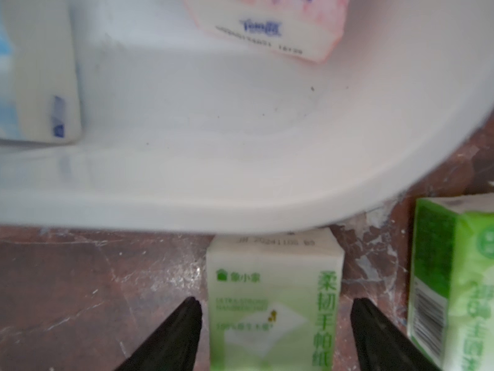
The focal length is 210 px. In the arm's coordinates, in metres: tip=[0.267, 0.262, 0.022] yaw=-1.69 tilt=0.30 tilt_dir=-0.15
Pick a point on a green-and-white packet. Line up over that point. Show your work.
Green-and-white packet: pixel (268, 286)
Where the gripper would land: (277, 305)
Error right in the image ≈ -0.003 m
Error up in the image ≈ 0.018 m
Image right, in the arm's axes = (cos(yaw), sin(yaw)) = (cos(-1.69), sin(-1.69)) = (-0.119, -0.993)
Image up, in the arm's axes = (-sin(yaw), cos(yaw)) = (0.993, -0.119)
Move = error right · image right + error up · image up = -0.003 · (-0.119, -0.993) + 0.018 · (0.993, -0.119) = (0.018, 0.001) m
Goal = tip + move = (0.267, 0.262) + (0.018, 0.001) = (0.285, 0.263) m
Distance to move = √(0.018² + 0.001²) = 0.018 m
Already lined up (within 0.02 m)? 0.018 < 0.02, so yes
